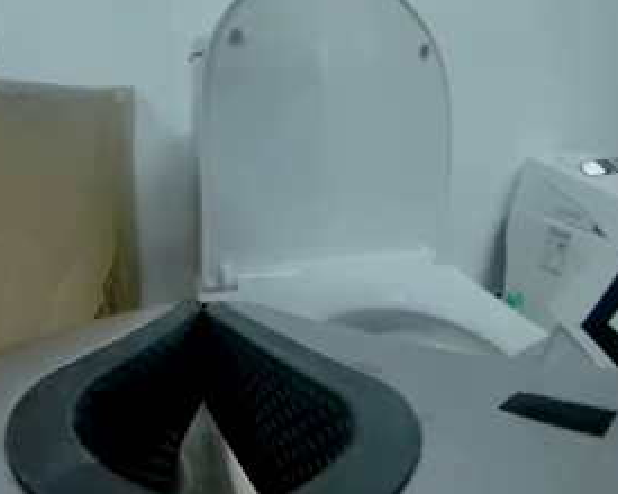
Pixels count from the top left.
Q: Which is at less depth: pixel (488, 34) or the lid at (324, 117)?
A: lid at (324, 117)
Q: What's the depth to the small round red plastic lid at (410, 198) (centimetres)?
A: no small round red plastic lid in view
